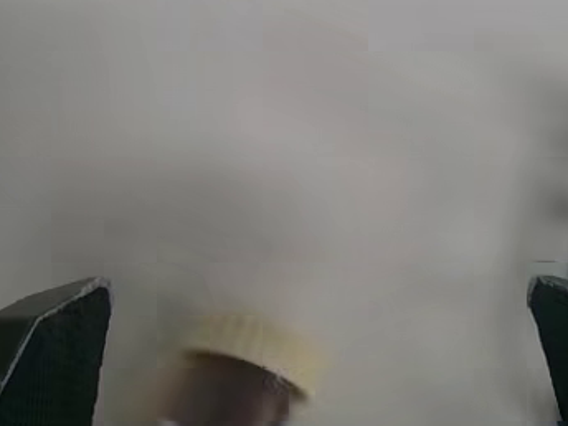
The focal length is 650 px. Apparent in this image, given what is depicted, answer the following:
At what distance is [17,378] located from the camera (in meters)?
0.066

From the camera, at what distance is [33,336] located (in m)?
0.072

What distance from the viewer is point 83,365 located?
0.087 meters

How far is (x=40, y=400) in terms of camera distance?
0.071 m

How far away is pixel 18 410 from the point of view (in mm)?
66
